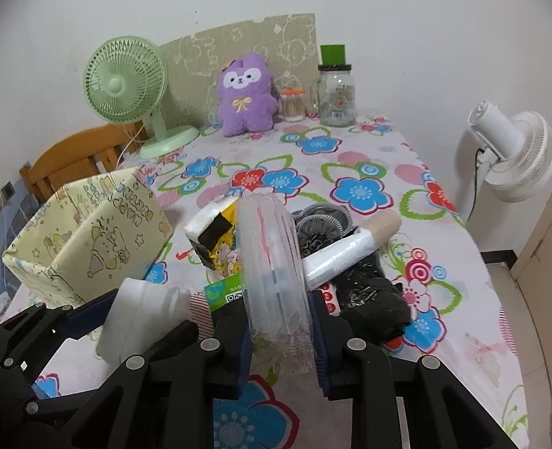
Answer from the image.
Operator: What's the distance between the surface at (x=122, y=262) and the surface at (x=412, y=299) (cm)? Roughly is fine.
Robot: Approximately 27 centimetres.
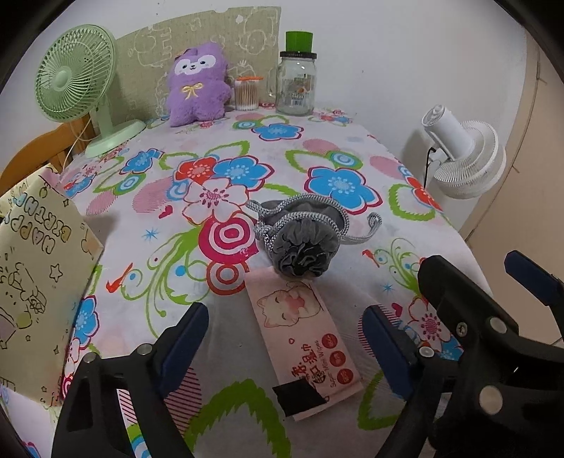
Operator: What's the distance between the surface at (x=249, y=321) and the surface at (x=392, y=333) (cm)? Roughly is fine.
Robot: Approximately 8 centimetres.
